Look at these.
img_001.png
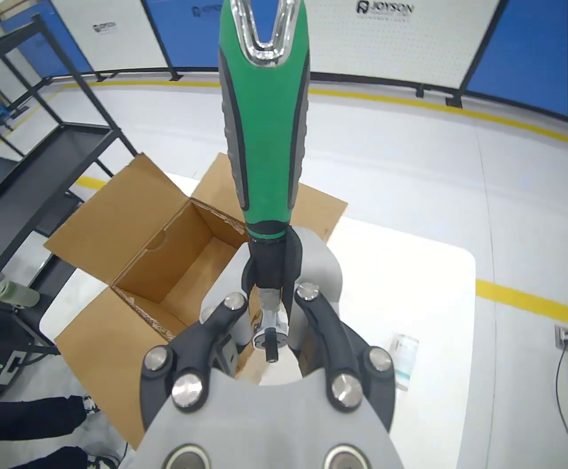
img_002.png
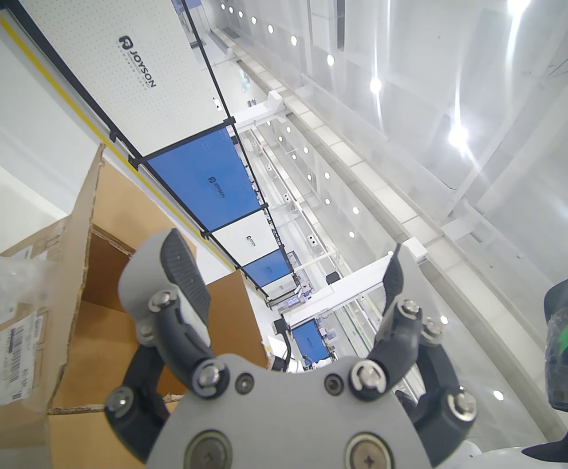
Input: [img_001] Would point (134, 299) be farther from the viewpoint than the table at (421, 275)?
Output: No
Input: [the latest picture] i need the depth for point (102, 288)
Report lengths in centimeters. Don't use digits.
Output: Thirty-eight centimetres
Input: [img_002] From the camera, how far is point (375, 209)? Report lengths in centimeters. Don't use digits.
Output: Six hundred eight centimetres
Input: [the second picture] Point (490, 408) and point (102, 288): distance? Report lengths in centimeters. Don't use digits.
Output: Seven hundred twenty-six centimetres
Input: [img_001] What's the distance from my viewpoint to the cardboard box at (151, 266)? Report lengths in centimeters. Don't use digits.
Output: Forty-three centimetres
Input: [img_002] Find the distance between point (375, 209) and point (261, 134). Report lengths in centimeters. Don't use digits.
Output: Five hundred four centimetres
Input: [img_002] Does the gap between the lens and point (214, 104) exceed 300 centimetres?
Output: No
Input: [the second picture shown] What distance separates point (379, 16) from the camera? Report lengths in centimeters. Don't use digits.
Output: Three hundred eighty-six centimetres
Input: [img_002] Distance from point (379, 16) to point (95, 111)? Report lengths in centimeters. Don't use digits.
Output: Five hundred twenty centimetres
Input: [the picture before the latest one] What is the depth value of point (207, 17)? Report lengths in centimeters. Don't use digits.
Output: One hundred eighty-six centimetres
